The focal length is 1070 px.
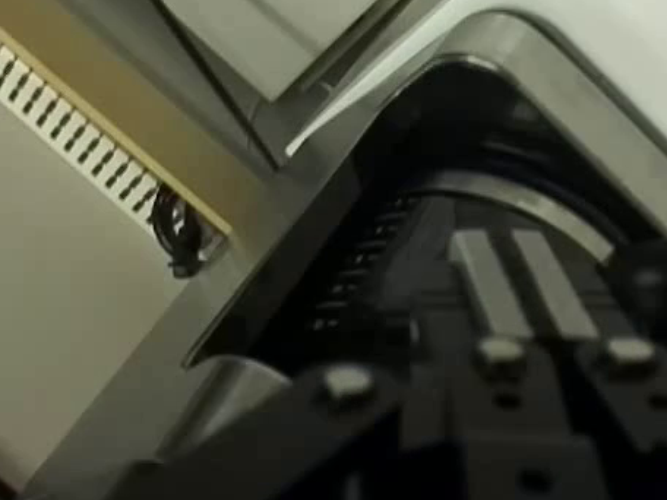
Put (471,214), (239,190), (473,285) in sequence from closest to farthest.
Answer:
(473,285) < (471,214) < (239,190)

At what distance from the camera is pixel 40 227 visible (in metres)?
0.726

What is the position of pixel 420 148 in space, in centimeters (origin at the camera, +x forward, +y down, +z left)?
(50.3, -4.8, -4.1)

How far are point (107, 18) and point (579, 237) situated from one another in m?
0.421

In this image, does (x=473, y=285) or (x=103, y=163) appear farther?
(x=103, y=163)

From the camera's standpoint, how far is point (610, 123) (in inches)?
18.42

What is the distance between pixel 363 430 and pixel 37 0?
0.653 meters

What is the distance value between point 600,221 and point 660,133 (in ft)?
0.201

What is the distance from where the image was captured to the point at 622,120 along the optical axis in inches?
18.54

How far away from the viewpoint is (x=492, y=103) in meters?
0.479

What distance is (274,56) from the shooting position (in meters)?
0.731

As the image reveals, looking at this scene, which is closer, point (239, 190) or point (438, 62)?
point (438, 62)

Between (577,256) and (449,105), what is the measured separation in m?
0.096

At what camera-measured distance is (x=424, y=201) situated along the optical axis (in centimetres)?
48.2

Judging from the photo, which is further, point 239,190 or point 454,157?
point 239,190

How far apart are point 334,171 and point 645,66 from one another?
0.482 feet

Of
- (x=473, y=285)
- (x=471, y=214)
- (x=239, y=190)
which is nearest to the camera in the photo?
(x=473, y=285)

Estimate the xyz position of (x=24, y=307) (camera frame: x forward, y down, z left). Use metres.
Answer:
(0.703, 0.038, 0.203)

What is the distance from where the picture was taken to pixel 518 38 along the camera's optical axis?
1.564ft

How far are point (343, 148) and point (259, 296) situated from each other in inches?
4.13

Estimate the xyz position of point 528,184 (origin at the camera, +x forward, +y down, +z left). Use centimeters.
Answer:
(46.2, -2.8, -8.4)

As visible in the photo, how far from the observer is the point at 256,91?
2.497 feet

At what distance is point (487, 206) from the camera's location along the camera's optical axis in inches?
18.25
